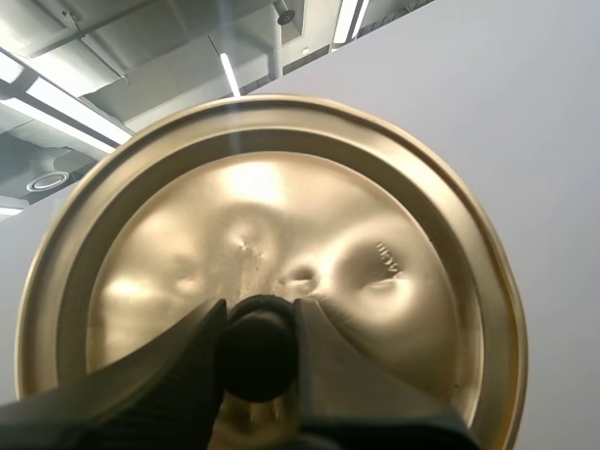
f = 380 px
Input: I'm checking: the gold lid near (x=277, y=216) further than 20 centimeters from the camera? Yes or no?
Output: No.
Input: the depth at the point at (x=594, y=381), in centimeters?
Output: Roughly 29.1 centimeters.
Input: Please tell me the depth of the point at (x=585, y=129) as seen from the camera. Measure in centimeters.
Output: Maybe 32.5 centimeters.
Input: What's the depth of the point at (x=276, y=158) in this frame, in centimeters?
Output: I'd estimate 14.6 centimeters.
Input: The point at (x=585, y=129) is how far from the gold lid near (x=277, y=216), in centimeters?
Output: Roughly 32.2 centimeters in a straight line.
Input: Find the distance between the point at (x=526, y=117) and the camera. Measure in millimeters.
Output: The depth is 330 millimeters.
